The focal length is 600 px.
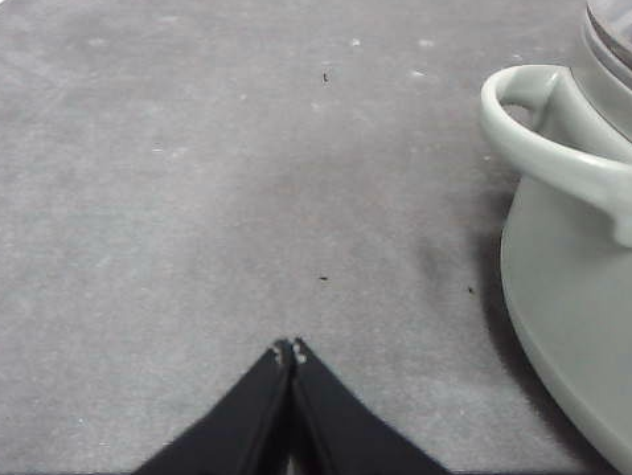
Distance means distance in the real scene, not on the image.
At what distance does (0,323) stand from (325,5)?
484 millimetres

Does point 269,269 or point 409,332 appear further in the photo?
point 269,269

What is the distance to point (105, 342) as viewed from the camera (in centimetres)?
26.4

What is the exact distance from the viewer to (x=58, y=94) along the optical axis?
0.455m

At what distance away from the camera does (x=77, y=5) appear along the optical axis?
2.036ft

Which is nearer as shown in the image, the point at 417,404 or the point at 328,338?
the point at 417,404

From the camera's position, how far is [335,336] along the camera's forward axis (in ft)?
0.890

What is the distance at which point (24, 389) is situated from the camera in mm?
242

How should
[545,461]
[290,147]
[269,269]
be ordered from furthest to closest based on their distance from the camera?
[290,147] > [269,269] > [545,461]

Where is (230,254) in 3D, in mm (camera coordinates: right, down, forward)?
(-45, 9, 313)

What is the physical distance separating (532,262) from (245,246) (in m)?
0.150

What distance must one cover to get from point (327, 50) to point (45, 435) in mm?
410

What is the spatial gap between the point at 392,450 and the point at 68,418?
187 mm

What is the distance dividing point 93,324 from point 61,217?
3.55 inches

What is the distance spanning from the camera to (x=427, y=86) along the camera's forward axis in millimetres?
484

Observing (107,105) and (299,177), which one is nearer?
(299,177)

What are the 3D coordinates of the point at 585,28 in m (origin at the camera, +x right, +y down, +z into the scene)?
(0.090, -0.070, 0.206)

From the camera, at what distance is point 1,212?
1.102 ft

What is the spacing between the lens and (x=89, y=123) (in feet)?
1.377

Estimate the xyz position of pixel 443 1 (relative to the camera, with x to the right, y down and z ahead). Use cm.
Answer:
(13.5, -25.0, 64.7)

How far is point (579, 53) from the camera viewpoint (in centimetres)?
20.6

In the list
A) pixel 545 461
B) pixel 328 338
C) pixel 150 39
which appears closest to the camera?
pixel 545 461

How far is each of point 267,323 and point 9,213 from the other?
171 millimetres
